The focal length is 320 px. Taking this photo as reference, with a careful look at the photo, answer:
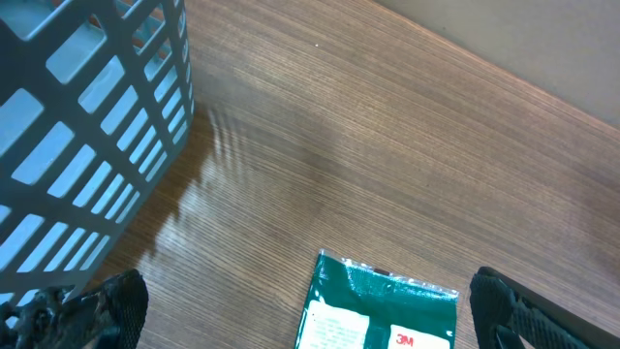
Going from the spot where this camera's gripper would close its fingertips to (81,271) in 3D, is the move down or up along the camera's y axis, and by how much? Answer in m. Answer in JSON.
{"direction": "down", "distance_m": 0.031}

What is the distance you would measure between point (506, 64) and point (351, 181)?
0.909 feet

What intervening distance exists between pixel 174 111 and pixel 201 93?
11.3cm

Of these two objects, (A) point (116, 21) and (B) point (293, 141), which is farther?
(B) point (293, 141)

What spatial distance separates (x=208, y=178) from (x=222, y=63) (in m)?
0.136

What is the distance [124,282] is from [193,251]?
0.679ft

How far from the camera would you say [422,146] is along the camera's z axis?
0.351 metres

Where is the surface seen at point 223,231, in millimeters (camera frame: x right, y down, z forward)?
(-81, 51, 288)

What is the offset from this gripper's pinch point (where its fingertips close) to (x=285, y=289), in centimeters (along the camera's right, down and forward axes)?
(-2.2, 6.7, 18.3)

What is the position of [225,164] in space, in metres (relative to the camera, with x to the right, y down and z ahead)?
(-0.085, -0.011, 0.310)

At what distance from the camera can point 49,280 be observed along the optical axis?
0.577ft

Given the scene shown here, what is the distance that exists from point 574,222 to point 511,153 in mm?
101

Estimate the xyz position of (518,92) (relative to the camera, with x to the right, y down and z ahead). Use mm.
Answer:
(266, -106, 400)

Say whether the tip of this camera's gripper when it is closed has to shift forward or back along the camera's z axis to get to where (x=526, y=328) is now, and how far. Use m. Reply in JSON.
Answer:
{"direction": "back", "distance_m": 0.026}

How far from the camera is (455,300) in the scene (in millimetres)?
295

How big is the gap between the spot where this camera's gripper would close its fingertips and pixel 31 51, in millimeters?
115

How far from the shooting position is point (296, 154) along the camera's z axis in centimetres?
32.5

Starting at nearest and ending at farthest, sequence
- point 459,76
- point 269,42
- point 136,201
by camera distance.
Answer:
point 136,201 < point 269,42 < point 459,76

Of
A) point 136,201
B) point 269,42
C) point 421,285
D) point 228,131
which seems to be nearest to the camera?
point 136,201

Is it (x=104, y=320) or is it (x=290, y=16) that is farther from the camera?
(x=290, y=16)

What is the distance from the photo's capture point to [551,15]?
1.109 feet

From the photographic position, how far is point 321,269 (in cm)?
28.7

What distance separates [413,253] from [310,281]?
0.345 ft

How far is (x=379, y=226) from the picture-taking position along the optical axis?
0.312 m

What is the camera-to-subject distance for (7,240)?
132 mm

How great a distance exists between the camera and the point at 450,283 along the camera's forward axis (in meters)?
0.303
